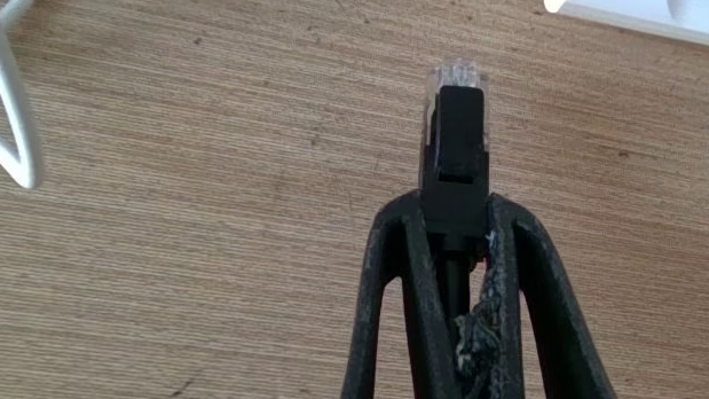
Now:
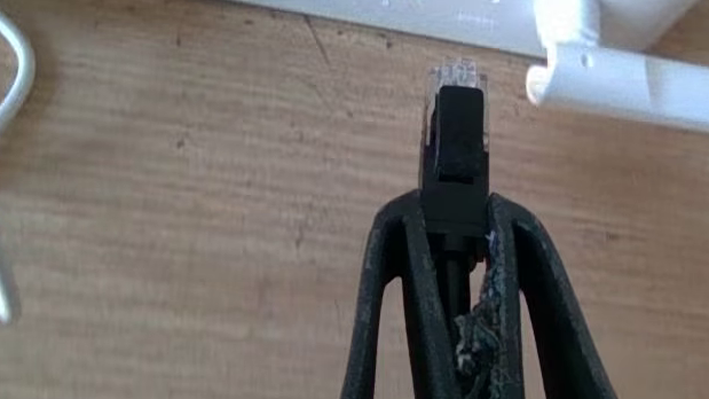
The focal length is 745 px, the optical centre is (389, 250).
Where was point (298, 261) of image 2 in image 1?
[313, 161]
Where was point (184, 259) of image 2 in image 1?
[201, 153]
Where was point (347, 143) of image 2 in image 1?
[364, 49]
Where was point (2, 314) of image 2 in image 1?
[20, 196]
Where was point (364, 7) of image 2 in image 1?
out of view
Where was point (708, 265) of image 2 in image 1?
out of view
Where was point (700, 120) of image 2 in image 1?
out of view
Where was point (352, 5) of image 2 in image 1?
out of view
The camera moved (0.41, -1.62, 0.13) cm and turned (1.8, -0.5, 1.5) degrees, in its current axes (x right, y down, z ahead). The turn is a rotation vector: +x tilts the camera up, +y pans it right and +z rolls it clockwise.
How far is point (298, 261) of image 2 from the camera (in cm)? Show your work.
Match in image 1: (313, 161)
Lens distortion: small
Without the rotation = (313, 161) rotated by (-1.8, 0.5, -1.5) degrees = (318, 187)
Parallax in y = 187 - 261 = -74 px
Pixels from centre = 187 - 250 = -63 px
Depth = (focal length * move down - pixels from centre * move ahead) / parallax = (745 * (-1.62) - (-63) * 0.13) / (-74) = (-1206.9 - (-8.19)) / (-74) = -1198.71 / (-74) = 16.2 cm
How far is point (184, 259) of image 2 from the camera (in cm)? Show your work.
Match in image 1: (201, 153)
Lens distortion: small
Without the rotation = (201, 153) rotated by (-1.8, 0.5, -1.5) degrees = (206, 182)
Parallax in y = 182 - 259 = -77 px
Pixels from centre = 182 - 250 = -68 px
Depth = (focal length * move down - pixels from centre * move ahead) / parallax = (745 * (-1.62) - (-68) * 0.13) / (-77) = (-1206.9 - (-8.84)) / (-77) = -1198.06 / (-77) = 15.6 cm
